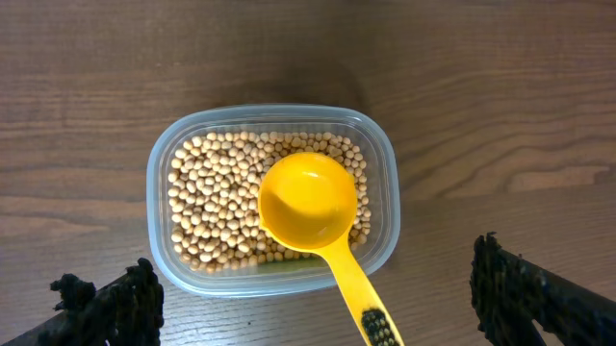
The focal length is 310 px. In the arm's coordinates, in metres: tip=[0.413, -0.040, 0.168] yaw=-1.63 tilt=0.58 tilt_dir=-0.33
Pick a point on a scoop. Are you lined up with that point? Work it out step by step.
Scoop: at (308, 201)
Spot straight below the gripper: (274, 243)
Gap right in the picture ~ 0.022 m
Gap up in the picture ~ 0.028 m
Picture right, in the arm's axes = (cos(yaw), sin(yaw)) = (cos(-1.63), sin(-1.63)) = (-0.059, -0.998)
Picture up, in the arm's axes = (-sin(yaw), cos(yaw)) = (0.998, -0.059)
Move = gap right * picture right + gap up * picture up = 0.022 * (-0.059, -0.998) + 0.028 * (0.998, -0.059) = (0.027, -0.024) m
Goal = tip + move = (0.413, -0.040) + (0.027, -0.024) = (0.440, -0.064) m
Distance to move = sqrt(0.027**2 + (-0.024)**2) = 0.036 m
Lined up (within 0.02 m)? 0.036 >= 0.02, so no
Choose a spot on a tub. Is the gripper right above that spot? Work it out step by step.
Tub: at (158, 173)
Spot straight below the gripper: (274, 243)
Gap right in the picture ~ -0.073 m
Gap up in the picture ~ 0.045 m
Picture right, in the arm's axes = (cos(yaw), sin(yaw)) = (cos(-1.63), sin(-1.63)) = (-0.059, -0.998)
Picture up, in the arm's axes = (-sin(yaw), cos(yaw)) = (0.998, -0.059)
Move = gap right * picture right + gap up * picture up = -0.073 * (-0.059, -0.998) + 0.045 * (0.998, -0.059) = (0.049, 0.070) m
Goal = tip + move = (0.413, -0.040) + (0.049, 0.070) = (0.462, 0.030) m
Distance to move = sqrt(0.049**2 + 0.070**2) = 0.085 m
Lined up (within 0.02 m)? 0.085 >= 0.02, so no
